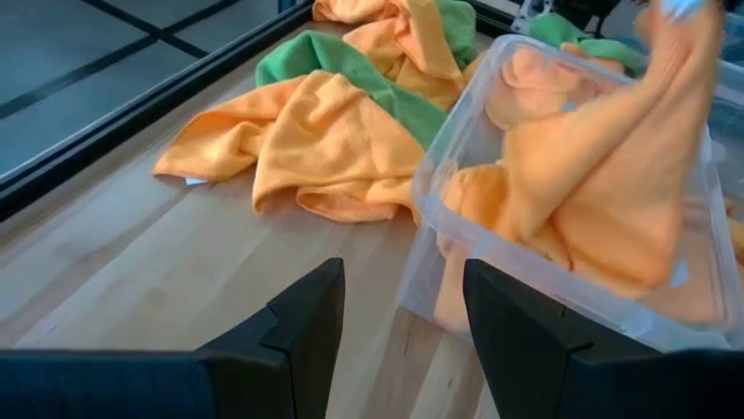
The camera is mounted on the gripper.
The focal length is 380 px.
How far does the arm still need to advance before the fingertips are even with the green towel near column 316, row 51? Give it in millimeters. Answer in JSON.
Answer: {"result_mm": 384}
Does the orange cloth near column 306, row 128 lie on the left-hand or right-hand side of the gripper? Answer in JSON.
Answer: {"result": "left"}
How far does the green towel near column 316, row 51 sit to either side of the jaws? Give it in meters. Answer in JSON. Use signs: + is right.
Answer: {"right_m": -0.08}
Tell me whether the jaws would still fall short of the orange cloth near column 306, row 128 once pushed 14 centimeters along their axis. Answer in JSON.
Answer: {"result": true}
